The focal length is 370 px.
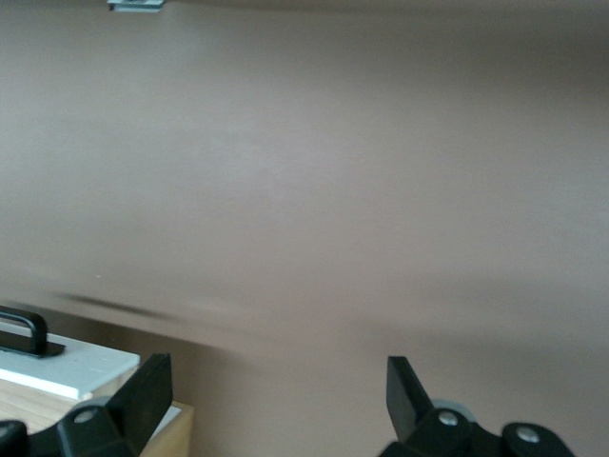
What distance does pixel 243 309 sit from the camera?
46.8 centimetres

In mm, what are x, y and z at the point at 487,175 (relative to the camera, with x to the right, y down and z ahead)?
(198, -60, 402)

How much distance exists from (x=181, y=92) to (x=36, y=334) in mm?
319

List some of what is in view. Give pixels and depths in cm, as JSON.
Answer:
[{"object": "black handle", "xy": [38, 333], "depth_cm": 35.1}]

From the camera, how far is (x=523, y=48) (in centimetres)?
38.9

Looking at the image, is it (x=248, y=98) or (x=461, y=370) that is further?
(x=248, y=98)

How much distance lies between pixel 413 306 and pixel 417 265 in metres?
0.048

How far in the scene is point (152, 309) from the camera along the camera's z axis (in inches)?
19.61

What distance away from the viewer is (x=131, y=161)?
49.6cm

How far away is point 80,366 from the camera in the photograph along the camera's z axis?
33.9cm

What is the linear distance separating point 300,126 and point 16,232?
0.459 metres

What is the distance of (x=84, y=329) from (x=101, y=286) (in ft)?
0.237

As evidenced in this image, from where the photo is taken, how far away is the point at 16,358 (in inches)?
13.41

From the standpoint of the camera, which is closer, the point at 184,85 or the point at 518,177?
the point at 518,177

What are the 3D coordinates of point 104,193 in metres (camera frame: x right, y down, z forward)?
(-0.282, -0.050, 0.509)

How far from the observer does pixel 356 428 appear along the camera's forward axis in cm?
44.4

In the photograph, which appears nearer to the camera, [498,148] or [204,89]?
[498,148]

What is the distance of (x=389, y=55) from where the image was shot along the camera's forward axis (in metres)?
0.417
